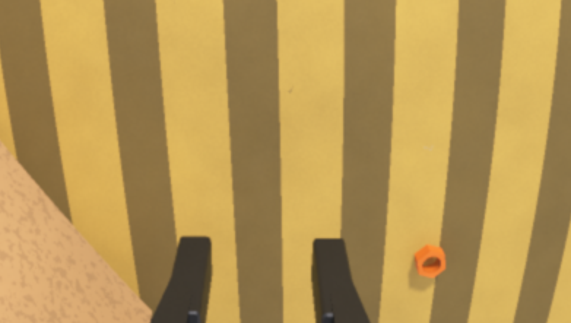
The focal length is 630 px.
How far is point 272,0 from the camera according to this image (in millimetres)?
176

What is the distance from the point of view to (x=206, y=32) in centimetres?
17.9

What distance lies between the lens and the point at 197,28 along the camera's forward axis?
17.8cm

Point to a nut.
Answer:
(431, 268)

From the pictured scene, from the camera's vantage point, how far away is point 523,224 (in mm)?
211

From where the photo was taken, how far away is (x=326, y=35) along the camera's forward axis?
0.18 meters

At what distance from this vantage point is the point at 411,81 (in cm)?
18.8

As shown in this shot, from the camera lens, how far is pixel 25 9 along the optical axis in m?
0.17
